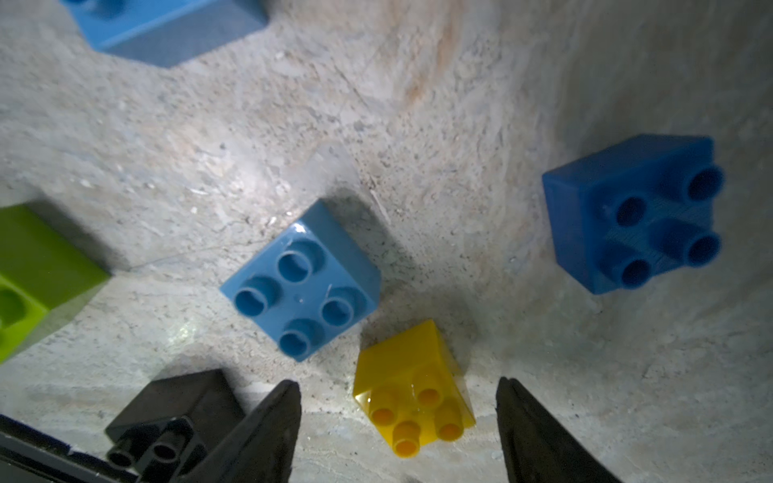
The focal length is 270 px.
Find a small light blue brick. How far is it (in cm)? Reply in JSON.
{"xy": [307, 287], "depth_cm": 7.4}
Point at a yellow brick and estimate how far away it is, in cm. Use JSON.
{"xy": [409, 381], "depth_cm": 8.7}
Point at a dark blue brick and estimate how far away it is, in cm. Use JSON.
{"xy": [629, 198], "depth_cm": 6.9}
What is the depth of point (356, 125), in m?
0.08
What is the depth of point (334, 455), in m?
0.13
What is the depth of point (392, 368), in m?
0.09
